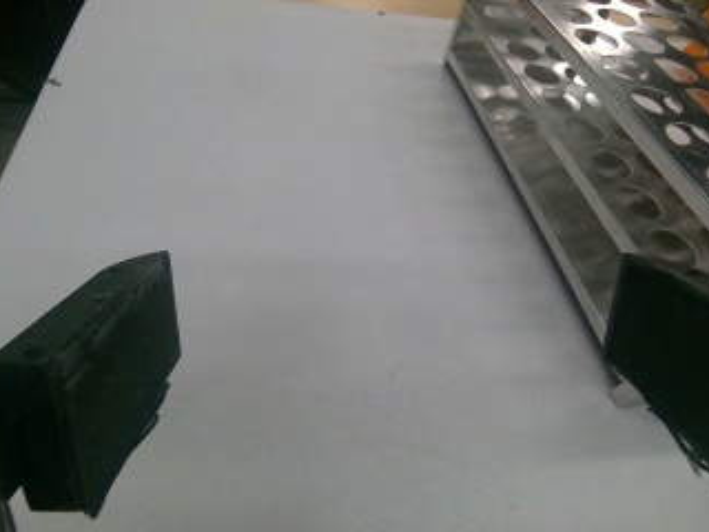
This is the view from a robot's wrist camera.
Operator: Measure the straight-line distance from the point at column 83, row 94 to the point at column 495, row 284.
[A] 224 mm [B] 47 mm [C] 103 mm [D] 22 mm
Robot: A
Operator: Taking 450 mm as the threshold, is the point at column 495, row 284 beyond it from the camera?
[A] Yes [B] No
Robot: B
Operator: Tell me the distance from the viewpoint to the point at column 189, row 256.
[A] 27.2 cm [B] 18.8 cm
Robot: B
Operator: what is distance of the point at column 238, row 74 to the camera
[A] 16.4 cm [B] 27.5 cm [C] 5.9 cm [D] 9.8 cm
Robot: B
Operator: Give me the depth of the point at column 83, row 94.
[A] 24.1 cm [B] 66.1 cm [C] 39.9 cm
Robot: A
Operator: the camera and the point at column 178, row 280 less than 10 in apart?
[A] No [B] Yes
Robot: B
